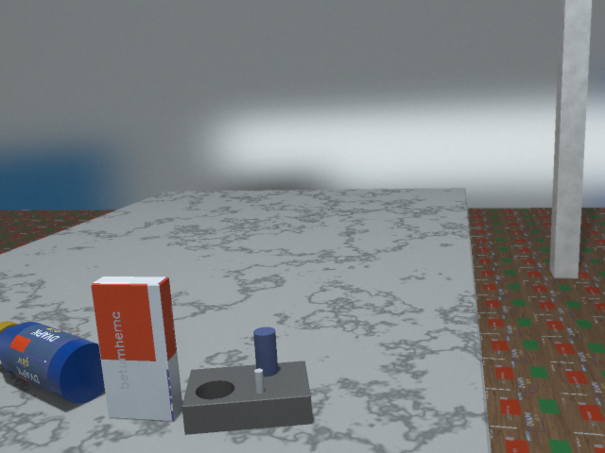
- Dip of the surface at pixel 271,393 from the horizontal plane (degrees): 0 degrees
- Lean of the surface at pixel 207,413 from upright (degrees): 0 degrees
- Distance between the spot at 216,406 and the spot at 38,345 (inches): 5.9 inches
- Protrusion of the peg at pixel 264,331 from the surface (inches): 1.2 inches
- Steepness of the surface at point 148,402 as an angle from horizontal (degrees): 90 degrees
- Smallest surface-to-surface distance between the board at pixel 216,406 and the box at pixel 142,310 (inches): 0.2 inches
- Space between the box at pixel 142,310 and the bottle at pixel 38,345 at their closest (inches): 1.0 inches
